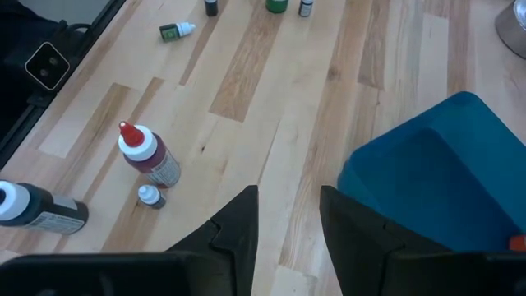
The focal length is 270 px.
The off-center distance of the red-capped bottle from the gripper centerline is 11 cm to the left.
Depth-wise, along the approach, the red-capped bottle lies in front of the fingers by 11 cm.
